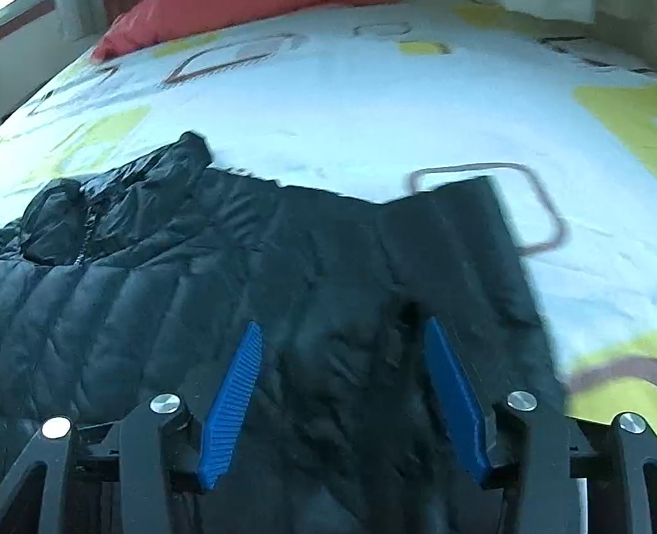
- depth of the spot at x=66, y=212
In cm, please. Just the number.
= 26.7
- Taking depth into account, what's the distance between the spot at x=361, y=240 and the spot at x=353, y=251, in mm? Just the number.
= 9
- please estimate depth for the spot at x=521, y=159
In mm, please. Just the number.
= 283
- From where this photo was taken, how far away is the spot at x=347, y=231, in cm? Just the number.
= 20.5
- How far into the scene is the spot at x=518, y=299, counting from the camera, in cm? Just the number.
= 15.4
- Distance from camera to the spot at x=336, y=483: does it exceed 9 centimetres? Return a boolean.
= true
